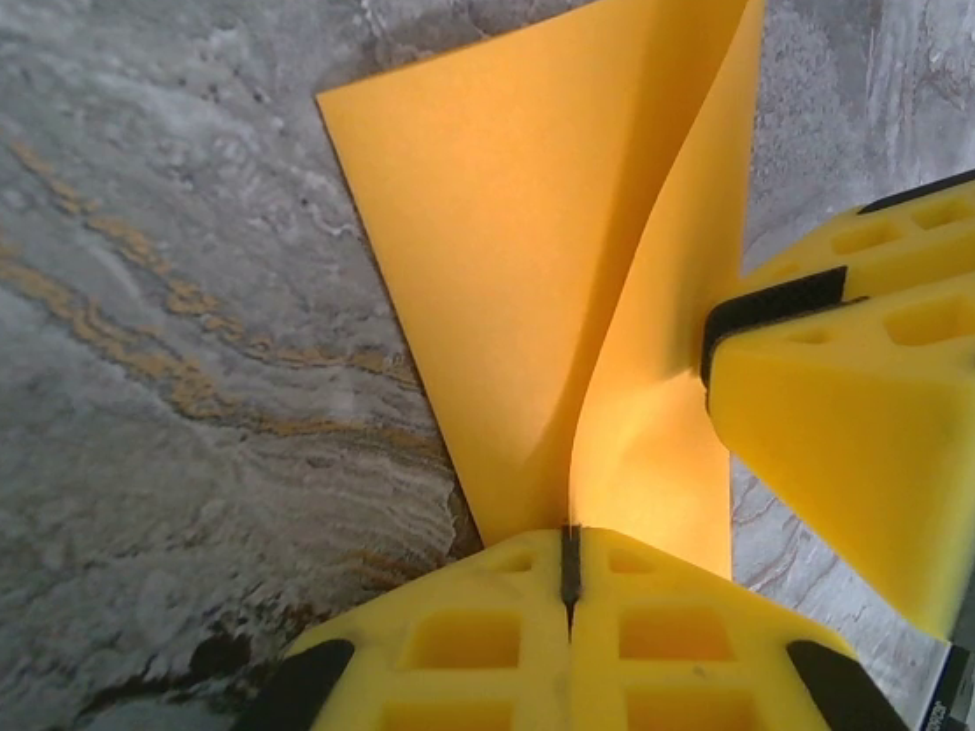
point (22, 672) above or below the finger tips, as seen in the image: below
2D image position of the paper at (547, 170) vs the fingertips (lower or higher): higher
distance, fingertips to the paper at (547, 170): 5 centimeters
